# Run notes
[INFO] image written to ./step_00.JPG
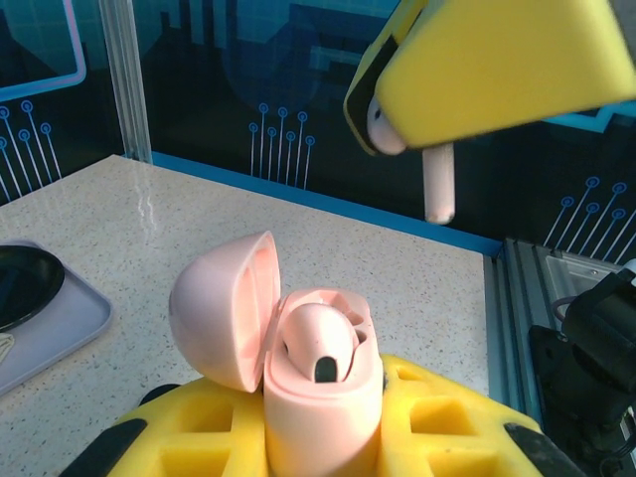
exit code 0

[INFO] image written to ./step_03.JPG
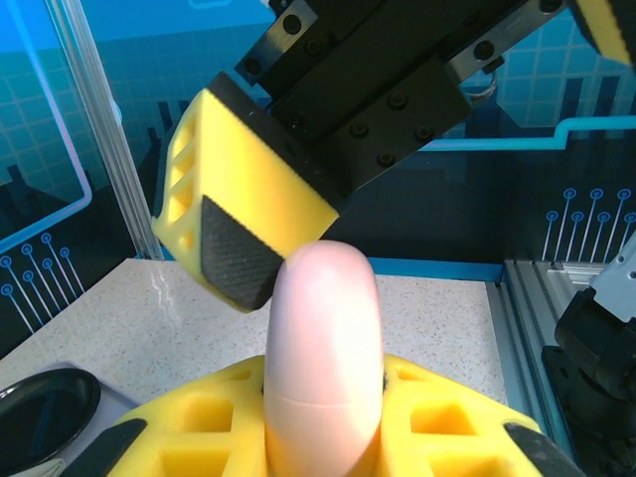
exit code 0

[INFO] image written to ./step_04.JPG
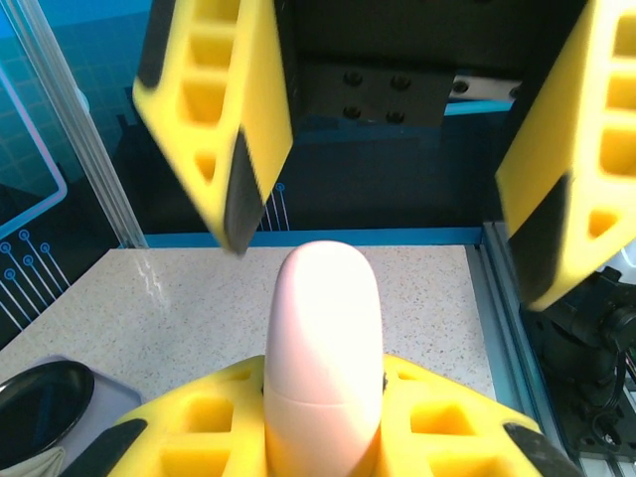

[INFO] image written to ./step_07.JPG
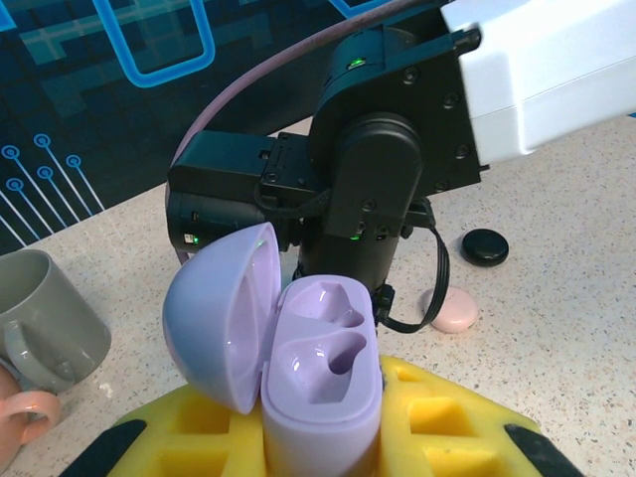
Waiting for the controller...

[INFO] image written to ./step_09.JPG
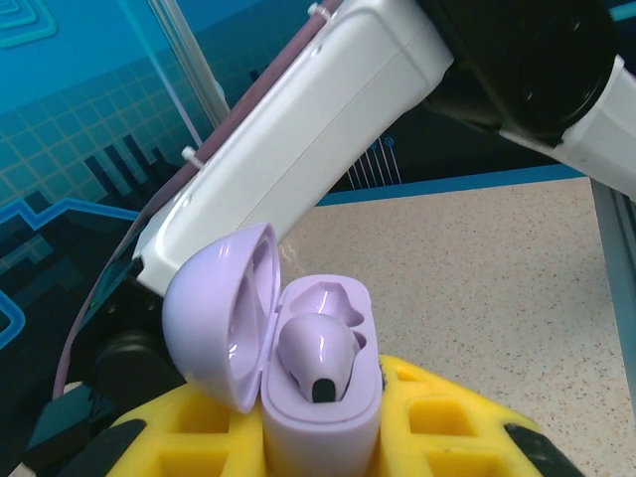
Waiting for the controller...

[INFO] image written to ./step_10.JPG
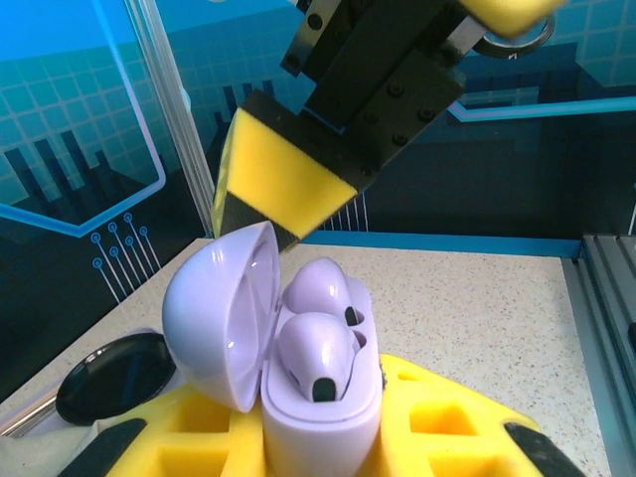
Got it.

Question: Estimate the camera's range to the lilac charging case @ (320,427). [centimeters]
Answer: 5.5 cm

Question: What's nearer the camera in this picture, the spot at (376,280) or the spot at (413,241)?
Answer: the spot at (376,280)

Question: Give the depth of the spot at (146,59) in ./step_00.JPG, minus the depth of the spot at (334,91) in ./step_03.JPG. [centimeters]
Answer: 57.2 cm

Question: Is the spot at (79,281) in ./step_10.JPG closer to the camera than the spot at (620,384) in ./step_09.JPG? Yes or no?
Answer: no

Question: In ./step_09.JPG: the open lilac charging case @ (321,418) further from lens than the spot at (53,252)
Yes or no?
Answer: no

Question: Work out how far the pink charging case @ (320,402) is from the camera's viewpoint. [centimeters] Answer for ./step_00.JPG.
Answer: 5.6 cm

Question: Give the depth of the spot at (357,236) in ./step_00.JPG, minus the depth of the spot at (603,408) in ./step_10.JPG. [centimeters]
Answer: 23.1 cm

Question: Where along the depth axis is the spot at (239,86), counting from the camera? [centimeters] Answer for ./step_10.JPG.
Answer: 71.8 cm

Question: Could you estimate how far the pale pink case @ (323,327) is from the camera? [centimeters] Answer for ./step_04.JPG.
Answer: 5.9 cm

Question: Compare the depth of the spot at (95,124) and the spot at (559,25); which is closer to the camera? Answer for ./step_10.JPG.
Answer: the spot at (559,25)

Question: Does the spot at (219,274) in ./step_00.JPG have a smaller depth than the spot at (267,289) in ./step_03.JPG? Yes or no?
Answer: yes

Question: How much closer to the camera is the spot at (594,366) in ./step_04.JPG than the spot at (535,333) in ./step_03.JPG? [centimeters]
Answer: 14.2 cm

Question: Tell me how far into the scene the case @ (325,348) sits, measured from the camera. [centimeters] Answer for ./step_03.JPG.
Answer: 5.7 cm

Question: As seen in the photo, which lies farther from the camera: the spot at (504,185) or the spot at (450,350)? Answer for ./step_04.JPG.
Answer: the spot at (450,350)

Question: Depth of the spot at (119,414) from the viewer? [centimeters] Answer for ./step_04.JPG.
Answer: 45.4 cm

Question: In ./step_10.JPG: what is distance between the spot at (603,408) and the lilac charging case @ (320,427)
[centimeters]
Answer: 45.1 cm

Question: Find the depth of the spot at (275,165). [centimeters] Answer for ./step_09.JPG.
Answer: 18.3 cm

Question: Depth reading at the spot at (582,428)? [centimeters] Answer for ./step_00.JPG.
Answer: 36.1 cm

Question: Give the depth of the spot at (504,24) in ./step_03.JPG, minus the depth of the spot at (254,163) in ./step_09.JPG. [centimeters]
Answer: -6.8 cm

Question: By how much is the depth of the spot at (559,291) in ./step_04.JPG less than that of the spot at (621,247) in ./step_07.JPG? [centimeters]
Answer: 34.9 cm

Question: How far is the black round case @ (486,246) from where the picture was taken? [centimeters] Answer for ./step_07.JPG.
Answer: 41.6 cm

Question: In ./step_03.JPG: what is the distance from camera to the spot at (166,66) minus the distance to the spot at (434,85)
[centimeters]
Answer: 54.4 cm

